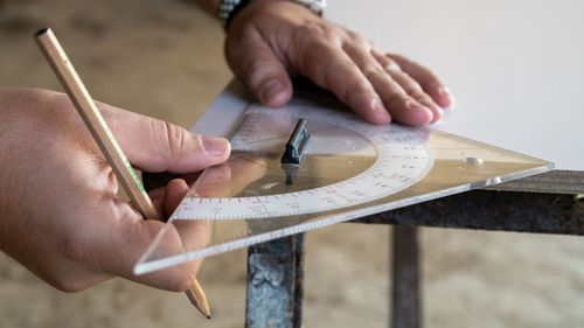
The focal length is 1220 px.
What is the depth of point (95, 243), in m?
0.65
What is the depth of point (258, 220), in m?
0.64
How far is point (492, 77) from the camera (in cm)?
93.4
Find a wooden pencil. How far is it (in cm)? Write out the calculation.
Position in the image: (105, 140)
Edge pixels: (40, 30), (208, 318)
Span in pixels = √((208 - 40)² + (318 - 30)²) = 333 px
True span ≈ 17.0 cm
Distance = focal length · true span / span in pixels = 1220 · 17.0 / 333 = 62.3 cm
